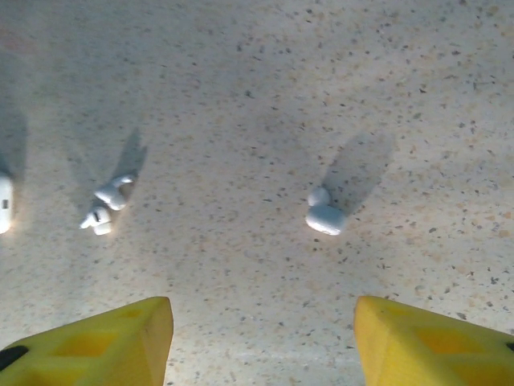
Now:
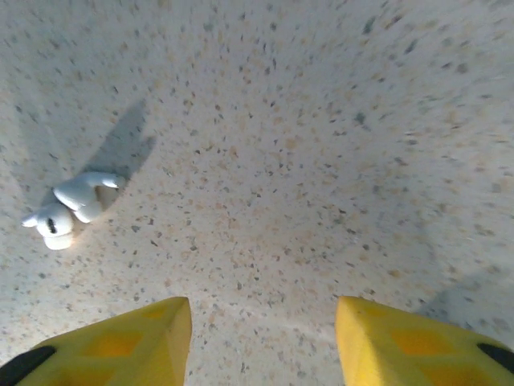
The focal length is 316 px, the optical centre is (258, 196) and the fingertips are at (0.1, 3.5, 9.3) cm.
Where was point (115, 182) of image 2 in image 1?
[128, 178]
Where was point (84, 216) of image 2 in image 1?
[115, 205]
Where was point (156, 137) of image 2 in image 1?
[147, 145]
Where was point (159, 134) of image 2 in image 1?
[149, 143]
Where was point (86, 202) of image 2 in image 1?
[114, 195]
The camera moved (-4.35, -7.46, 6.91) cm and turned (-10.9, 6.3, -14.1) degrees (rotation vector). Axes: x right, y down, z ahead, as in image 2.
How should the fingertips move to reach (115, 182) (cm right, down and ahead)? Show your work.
Match in image 1: (128, 178)
Lens distortion: small
With the camera's turn undone = (128, 178) rotated by (10.9, -6.3, 14.1) degrees = (96, 75)
Parallax in y = 75 - 182 = -107 px
Pixels from centre = 75 - 196 = -121 px
Depth = (focal length · move down - pixels from centre · move ahead) / parallax = (316 · (-7.46) - (-121) · 6.91) / (-107) = (-2357.36 - (-836.11)) / (-107) = -1521.25 / (-107) = 14.2 cm
Right of the camera = (x - centre x) · depth / focal length = (115 - 258) · 14.2 / 316 = -6.4 cm
Down from the camera = (y - centre y) · depth / focal length = (182 - 196) · 14.2 / 316 = -0.6 cm
From the fingertips = (right, down, depth) - fingertips = (-6.4, -0.6, 14.2) - (0.1, 3.5, 9.3) = (-6.5, -4.1, 4.9) cm
Is that point where the fingertips would close? no
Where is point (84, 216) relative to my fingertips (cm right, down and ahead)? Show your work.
Match in image 1: (115, 205)
Lens distortion: small
With the camera's turn undone = (115, 205) rotated by (10.9, -6.3, 14.1) degrees = (77, 101)
Parallax in y = 101 - 216 = -115 px
Pixels from centre = 101 - 196 = -95 px
Depth = (focal length · move down - pixels from centre · move ahead) / parallax = (316 · (-7.46) - (-95) · 6.91) / (-115) = (-2357.36 - (-656.45)) / (-115) = -1700.91 / (-115) = 14.8 cm
Right of the camera = (x - centre x) · depth / focal length = (84 - 258) · 14.8 / 316 = -8.1 cm
Down from the camera = (y - centre y) · depth / focal length = (216 - 196) · 14.8 / 316 = 0.9 cm
From the fingertips = (right, down, depth) - fingertips = (-8.1, 0.9, 14.8) - (0.1, 3.5, 9.3) = (-8.2, -2.6, 5.5) cm
Is that point where the fingertips would close? no
